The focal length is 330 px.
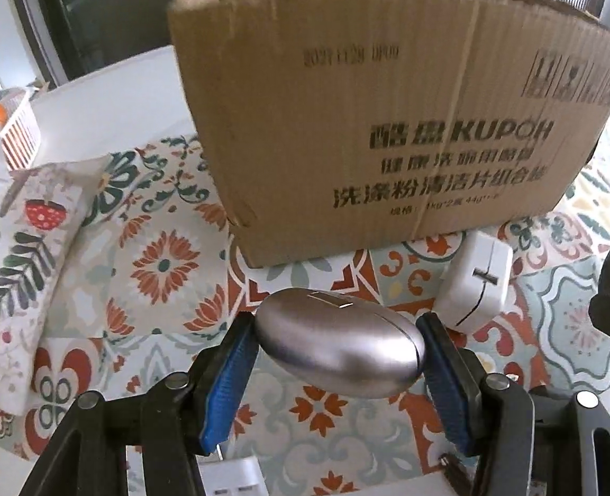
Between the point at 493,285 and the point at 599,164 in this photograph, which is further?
the point at 599,164

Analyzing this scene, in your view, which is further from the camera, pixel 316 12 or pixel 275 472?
pixel 275 472

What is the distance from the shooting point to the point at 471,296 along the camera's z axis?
0.138 meters

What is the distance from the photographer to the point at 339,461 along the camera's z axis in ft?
0.459

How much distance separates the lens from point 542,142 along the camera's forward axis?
13.2 cm

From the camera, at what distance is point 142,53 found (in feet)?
1.484

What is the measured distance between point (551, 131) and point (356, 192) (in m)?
0.111

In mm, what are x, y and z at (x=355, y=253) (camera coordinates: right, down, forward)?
(32, 4, 203)

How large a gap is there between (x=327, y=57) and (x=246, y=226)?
3.61 inches

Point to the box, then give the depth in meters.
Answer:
[383,115], 0.114 meters

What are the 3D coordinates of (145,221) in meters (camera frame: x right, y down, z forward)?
(-0.126, -0.020, 0.233)

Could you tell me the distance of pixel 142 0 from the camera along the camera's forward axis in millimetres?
421

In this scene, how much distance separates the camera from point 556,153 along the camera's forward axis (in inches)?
5.50

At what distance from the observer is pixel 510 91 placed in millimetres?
105

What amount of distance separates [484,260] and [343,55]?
11.7 centimetres

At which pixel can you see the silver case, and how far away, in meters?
(338,343), 0.085 meters

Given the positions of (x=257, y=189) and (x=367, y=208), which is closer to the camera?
(x=257, y=189)

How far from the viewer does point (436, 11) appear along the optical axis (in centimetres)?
7.8

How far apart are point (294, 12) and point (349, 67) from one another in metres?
0.027
